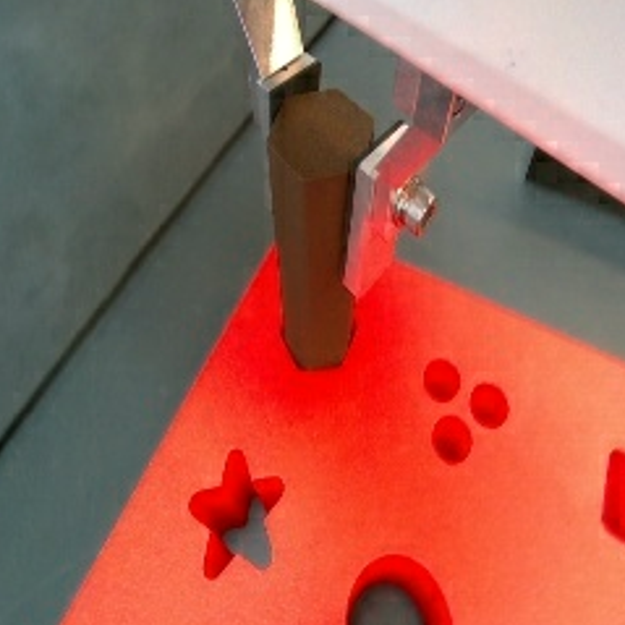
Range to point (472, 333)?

18.7 cm

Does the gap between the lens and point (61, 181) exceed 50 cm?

No

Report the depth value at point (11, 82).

23.9 cm

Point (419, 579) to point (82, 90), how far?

28.7 cm

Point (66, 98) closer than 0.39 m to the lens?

Yes

